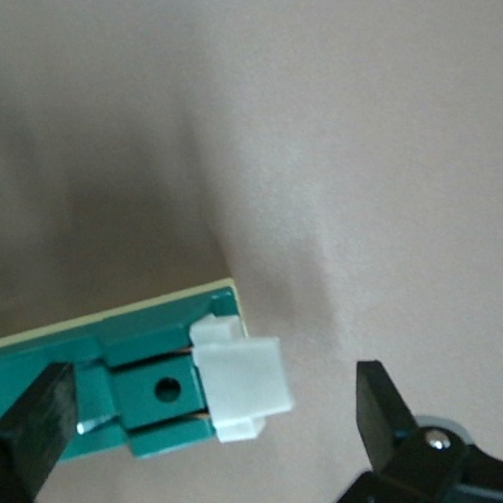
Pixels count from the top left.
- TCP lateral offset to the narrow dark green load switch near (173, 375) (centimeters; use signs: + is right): -1.4
